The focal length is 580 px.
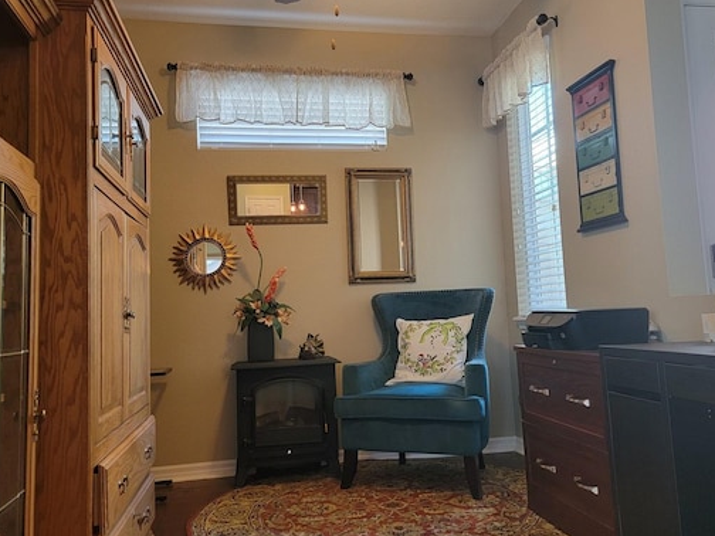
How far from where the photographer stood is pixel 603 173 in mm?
2726

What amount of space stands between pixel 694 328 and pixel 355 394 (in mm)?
1692

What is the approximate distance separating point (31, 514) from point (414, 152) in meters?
3.01

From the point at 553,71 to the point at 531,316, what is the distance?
1456mm

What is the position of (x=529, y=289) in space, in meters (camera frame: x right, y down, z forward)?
(1.09, 0.14, 3.71)

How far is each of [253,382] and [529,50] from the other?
2453mm

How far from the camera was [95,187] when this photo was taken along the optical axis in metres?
1.82

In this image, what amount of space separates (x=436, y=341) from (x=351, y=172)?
1226 mm

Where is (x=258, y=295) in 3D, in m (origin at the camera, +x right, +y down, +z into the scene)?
(-0.59, 0.16, 3.51)

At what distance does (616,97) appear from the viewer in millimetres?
2614

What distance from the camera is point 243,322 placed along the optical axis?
347cm

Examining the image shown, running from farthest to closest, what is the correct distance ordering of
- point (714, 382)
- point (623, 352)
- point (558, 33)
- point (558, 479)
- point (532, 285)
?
point (532, 285)
point (558, 33)
point (558, 479)
point (623, 352)
point (714, 382)

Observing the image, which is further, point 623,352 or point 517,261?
point 517,261

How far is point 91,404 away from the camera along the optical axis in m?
1.72

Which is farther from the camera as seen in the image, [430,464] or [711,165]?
[430,464]

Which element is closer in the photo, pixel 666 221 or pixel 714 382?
pixel 714 382

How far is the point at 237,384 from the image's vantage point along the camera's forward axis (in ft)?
10.9

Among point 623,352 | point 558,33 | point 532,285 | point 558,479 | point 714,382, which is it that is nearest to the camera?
point 714,382

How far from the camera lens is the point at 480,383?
9.78 feet

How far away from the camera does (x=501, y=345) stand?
389 centimetres

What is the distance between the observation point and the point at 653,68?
238 cm

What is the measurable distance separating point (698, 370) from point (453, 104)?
9.19 ft

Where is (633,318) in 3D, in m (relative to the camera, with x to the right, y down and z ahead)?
(1.11, 0.20, 2.35)
